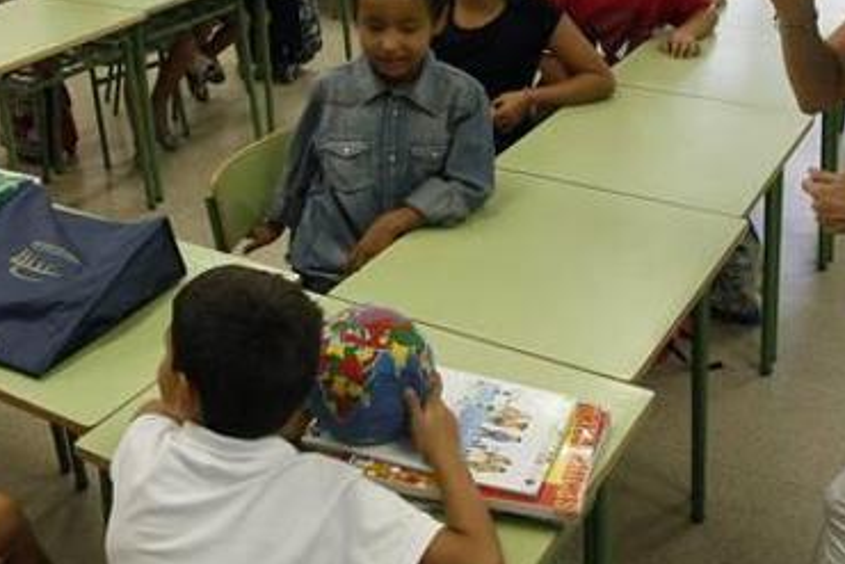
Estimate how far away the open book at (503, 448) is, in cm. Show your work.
Endpoints: (305, 438), (586, 501)
Physical size ≈ 36.9 cm
Apparent size = √((586 − 305)² + (501 − 438)²) = 288 px
Focal length ≈ 1180 px
Distance from the camera = focal length × physical size / apparent size = 1180 × 36.9 / 288 = 151.2 cm
